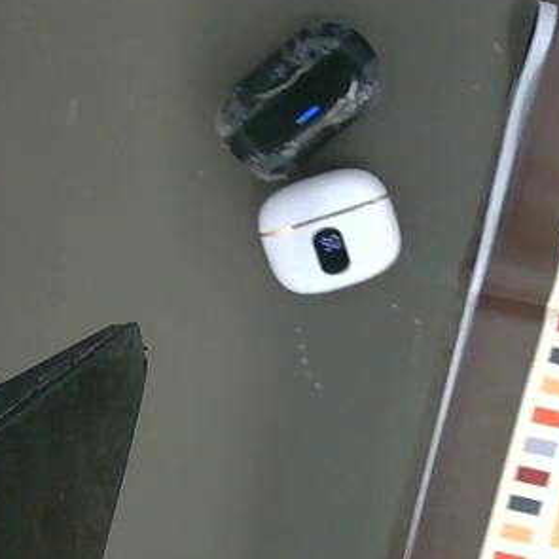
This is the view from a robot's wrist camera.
### How about the white charging case, does it exceed 2.9 inches across? Yes or no?
no

### Estimate how far from the lens the white charging case is.
I'd say 11.3 inches.

